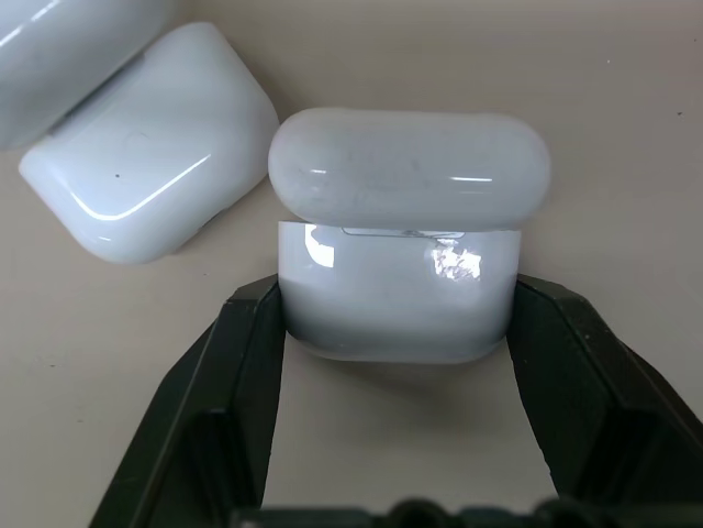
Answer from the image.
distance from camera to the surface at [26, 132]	3 inches.
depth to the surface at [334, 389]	4 inches.
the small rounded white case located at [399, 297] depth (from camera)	3 inches.
